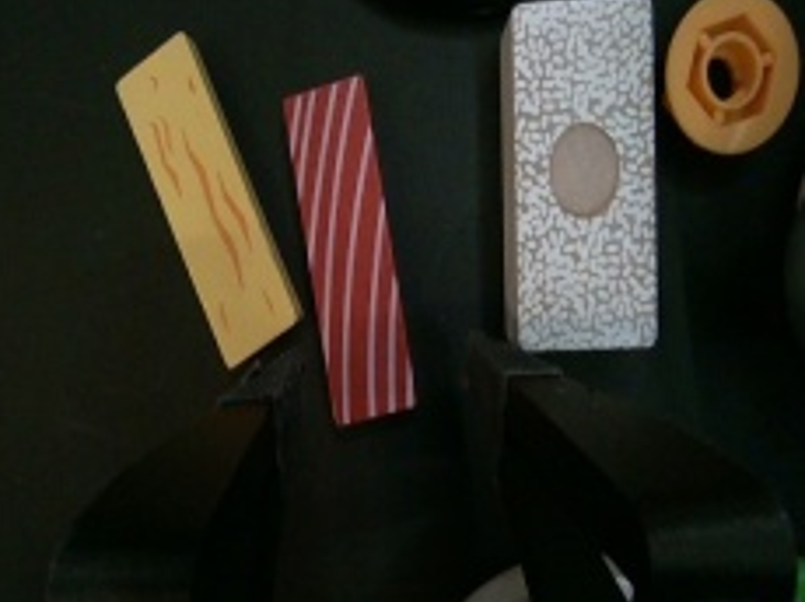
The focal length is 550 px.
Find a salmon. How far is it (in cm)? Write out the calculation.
Pixel: (348, 246)
Edges: (309, 258), (389, 245)
Size in the image = √((389 - 309)² + (258 - 245)²) = 81 px
Real size ≈ 2.2 cm
Distance from the camera = focal length · real size / size in the image = 550 · 2.2 / 81 = 14.9 cm
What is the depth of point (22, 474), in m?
0.17
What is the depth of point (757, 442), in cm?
15.0
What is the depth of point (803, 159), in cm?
14.9
